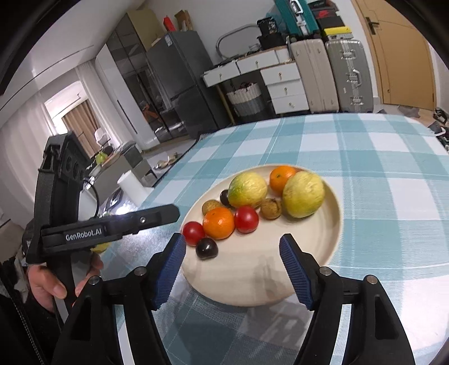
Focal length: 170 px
Any idea how wide the dark plum is (cm)? Digits only.
2.6
Tell which is farther away: the plate or the dark plum.
dark plum
